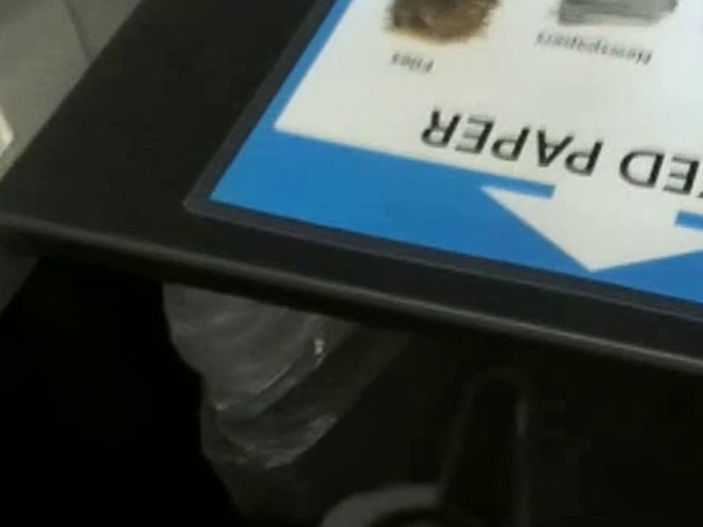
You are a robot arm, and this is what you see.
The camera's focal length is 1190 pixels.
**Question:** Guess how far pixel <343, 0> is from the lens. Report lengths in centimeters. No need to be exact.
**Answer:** The depth is 50cm.

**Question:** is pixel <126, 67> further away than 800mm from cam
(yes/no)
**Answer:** no

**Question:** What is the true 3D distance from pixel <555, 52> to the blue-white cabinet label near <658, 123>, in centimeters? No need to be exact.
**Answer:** Straight line: 6cm.

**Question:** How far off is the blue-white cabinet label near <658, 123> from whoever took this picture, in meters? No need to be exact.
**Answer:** About 0.43m from the camera.

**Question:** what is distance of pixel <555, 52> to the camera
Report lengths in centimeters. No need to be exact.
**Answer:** Somewhere near 47cm.

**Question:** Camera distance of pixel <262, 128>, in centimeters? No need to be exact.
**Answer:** Pixel <262, 128> sits about 46cm away.

